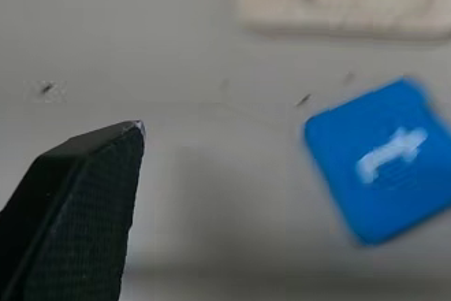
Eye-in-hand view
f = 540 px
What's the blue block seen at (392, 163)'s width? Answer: 3.1 cm
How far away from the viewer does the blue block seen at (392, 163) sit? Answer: 12.1 cm
